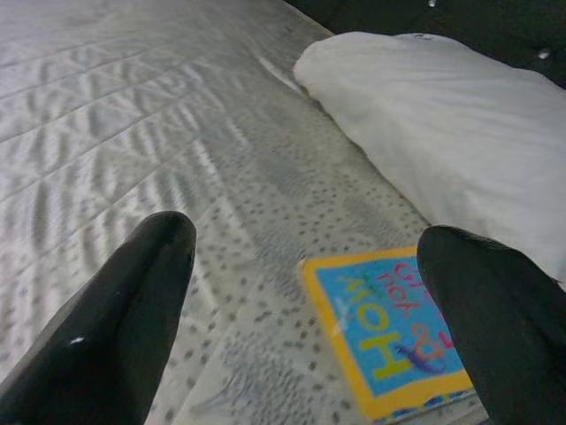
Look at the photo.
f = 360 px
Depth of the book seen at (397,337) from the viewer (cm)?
33.8

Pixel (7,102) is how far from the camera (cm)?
53.8

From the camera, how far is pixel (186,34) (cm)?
88.6

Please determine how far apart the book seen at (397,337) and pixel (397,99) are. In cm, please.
33.9

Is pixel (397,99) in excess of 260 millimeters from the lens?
yep

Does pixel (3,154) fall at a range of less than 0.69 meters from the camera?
yep

